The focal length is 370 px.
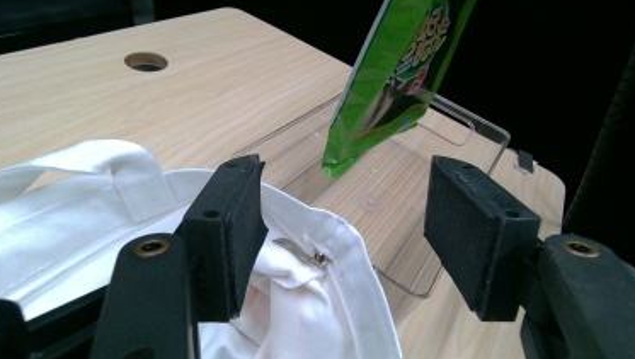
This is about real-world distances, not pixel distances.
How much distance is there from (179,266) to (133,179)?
13.8 cm

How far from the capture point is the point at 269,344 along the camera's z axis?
0.209 metres

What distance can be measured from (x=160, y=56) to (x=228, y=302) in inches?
18.38

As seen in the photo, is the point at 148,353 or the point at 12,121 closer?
the point at 148,353

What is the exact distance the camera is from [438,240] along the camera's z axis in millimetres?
105

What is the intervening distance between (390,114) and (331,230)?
7.9 cm

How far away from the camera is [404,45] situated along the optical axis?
0.603 feet

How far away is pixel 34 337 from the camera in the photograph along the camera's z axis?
2.42 inches

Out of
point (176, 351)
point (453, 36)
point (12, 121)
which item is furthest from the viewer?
point (12, 121)

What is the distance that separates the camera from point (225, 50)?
525 mm

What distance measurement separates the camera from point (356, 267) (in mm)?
190

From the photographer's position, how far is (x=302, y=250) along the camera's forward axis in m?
0.214

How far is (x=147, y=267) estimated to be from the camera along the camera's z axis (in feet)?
0.217

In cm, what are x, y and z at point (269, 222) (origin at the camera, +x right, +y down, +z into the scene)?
(-2.8, 2.5, 21.7)

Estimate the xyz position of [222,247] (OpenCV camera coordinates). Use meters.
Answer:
(-0.020, 0.014, 0.078)

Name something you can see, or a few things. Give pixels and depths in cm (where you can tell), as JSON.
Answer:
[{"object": "clear plastic tray", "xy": [462, 130]}, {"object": "green snack packet", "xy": [399, 62], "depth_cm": 19.3}]

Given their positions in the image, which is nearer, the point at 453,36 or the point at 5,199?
the point at 5,199

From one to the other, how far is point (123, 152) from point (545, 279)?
0.174m
